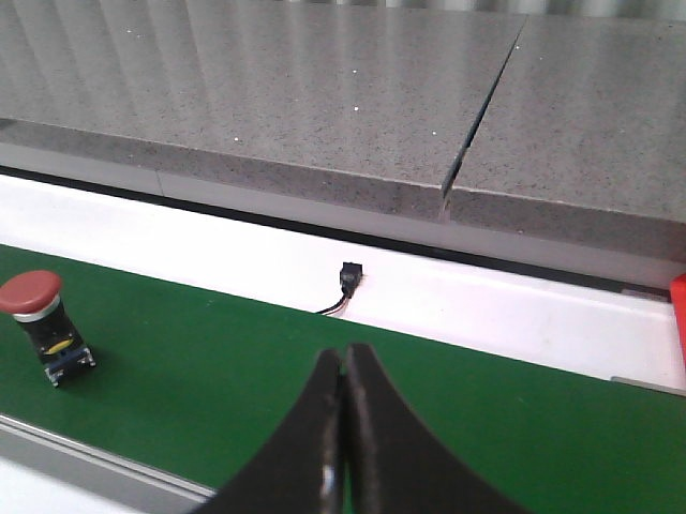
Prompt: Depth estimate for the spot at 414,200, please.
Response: ~513 mm

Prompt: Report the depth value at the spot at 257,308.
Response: ~413 mm

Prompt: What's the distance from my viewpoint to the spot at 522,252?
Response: ~523 mm

